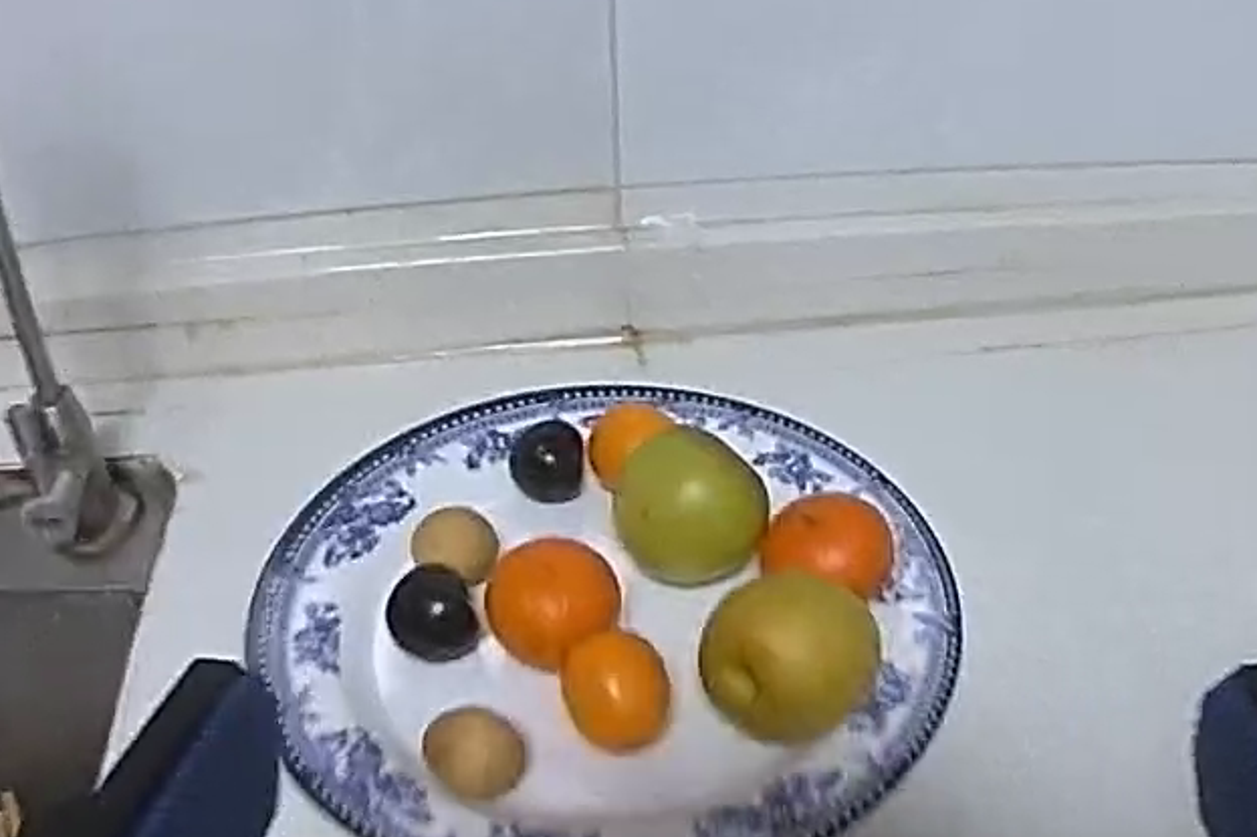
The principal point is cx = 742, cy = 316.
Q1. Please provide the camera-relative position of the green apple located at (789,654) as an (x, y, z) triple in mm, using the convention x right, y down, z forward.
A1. [14, 85, 325]

